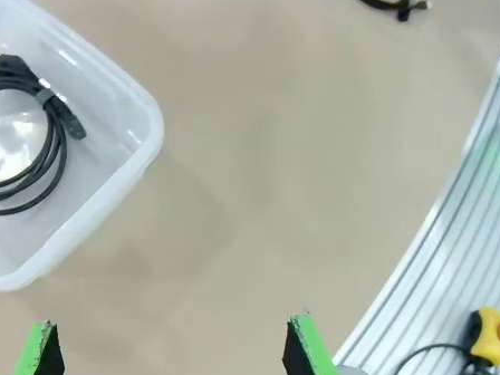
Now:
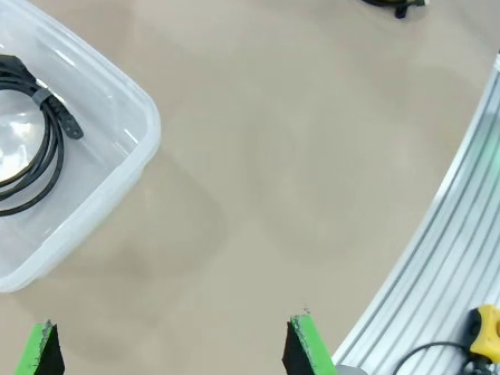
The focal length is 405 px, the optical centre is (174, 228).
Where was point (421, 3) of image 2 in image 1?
[423, 7]
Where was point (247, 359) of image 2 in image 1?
[247, 360]
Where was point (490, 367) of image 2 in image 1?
[491, 370]
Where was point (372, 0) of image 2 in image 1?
[374, 3]
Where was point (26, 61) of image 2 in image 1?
[29, 62]
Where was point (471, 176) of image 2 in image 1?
[472, 179]
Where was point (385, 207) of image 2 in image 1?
[386, 209]
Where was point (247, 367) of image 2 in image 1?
[247, 368]
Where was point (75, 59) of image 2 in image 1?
[78, 60]
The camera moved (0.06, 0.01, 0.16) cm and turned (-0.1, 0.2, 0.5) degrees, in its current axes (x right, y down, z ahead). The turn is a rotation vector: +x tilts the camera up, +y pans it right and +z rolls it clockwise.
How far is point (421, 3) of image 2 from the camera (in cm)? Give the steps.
Same point in image 1: (423, 7)
Lens distortion: too large to triangulate
Estimated depth ~ 48.7 cm
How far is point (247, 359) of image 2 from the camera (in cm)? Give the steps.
Same point in image 1: (247, 360)
Lens distortion: too large to triangulate
Estimated depth ~ 39.0 cm
